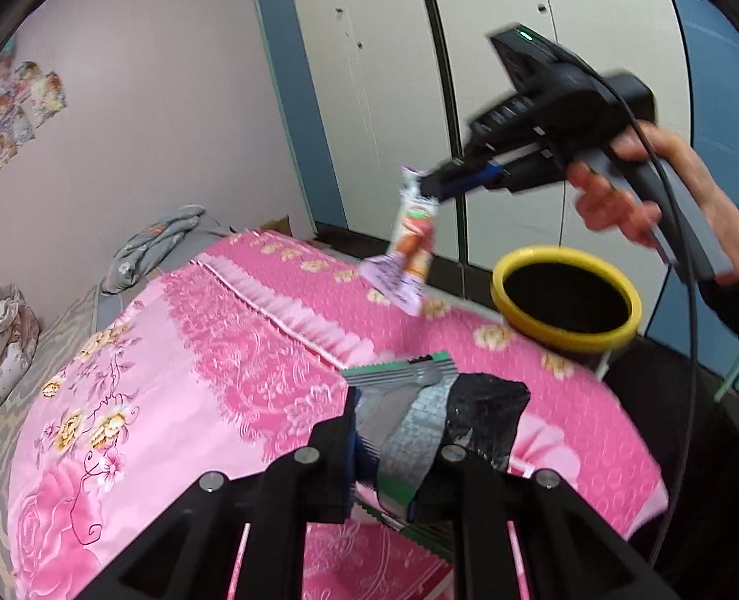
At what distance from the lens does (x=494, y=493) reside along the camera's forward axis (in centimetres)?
5.9

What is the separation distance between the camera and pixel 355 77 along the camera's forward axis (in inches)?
41.16

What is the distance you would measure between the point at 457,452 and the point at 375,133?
131.7 centimetres

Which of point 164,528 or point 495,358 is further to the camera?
point 495,358

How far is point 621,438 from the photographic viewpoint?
17.6cm

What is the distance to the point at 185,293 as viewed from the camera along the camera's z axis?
57.6 centimetres

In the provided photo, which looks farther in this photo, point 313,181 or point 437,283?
point 313,181

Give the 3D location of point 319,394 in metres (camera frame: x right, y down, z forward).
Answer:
(-0.051, 0.096, 0.303)

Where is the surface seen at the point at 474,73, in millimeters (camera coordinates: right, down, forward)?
(312, -700, 718)

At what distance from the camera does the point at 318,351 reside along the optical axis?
0.36m

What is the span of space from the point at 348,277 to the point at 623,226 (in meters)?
0.41

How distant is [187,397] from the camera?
334mm

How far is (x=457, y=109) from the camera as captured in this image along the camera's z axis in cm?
84.4

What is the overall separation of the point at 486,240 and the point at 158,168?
1606 mm

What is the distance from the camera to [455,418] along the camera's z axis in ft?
0.32

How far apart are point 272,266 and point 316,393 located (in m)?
0.36

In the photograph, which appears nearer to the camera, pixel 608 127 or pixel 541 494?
pixel 541 494

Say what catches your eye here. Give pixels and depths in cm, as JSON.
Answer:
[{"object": "pink bed", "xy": [175, 380], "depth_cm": 36.3}, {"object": "yellow-rimmed black trash bin", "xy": [568, 299], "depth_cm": 53.0}]
